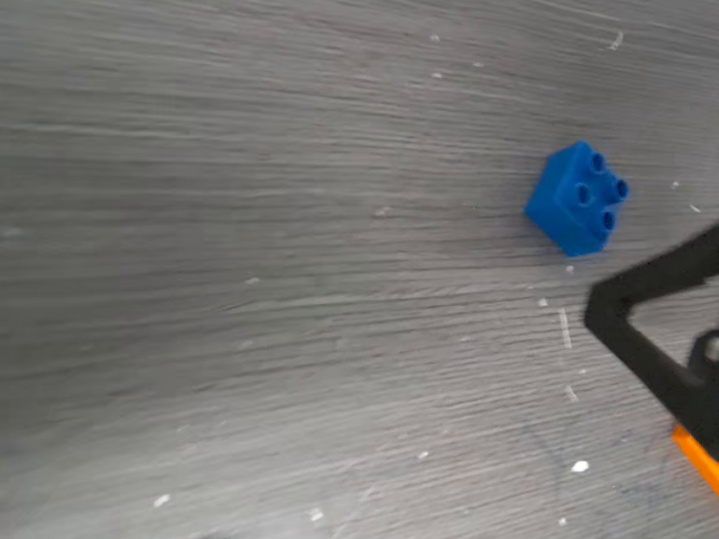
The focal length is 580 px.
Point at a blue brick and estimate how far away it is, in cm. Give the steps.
Position in the image: (574, 202)
Opposite edges: (546, 166), (612, 232)
Size in the image = √((612 - 546)² + (232 - 166)²) = 93 px
Physical size ≈ 3.8 cm
Distance = focal length × physical size / size in the image = 580 × 3.8 / 93 = 23.7 cm
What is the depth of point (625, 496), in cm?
26.5
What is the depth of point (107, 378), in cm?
16.9
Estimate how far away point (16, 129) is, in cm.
16.3
